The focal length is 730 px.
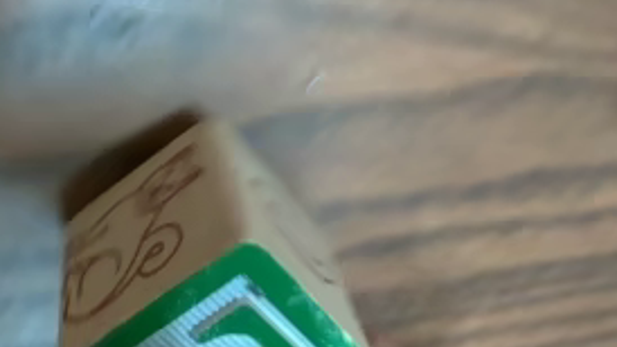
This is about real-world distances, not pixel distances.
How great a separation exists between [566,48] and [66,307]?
0.095 meters

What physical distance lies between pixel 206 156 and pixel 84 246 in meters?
0.022

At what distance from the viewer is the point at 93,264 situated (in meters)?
0.097

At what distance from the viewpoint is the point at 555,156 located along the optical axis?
142mm

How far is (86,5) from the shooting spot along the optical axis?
97 millimetres

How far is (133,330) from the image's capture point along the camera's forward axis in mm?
86

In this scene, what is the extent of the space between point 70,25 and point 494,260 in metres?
0.091

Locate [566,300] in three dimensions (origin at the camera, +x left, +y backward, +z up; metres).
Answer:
(-0.054, -0.159, -0.027)

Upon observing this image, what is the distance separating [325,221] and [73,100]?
1.88 inches

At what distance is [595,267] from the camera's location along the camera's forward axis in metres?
0.159

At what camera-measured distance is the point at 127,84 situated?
4.06 inches

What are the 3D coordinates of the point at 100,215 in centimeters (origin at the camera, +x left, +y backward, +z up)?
(3.0, -10.4, -0.6)

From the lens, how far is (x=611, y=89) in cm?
14.1

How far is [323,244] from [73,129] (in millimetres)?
44

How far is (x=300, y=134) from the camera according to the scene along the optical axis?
11.8 centimetres

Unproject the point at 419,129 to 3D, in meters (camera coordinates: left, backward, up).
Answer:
(-0.018, -0.127, 0.007)

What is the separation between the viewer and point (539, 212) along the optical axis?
146mm

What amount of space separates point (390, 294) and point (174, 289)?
63 mm
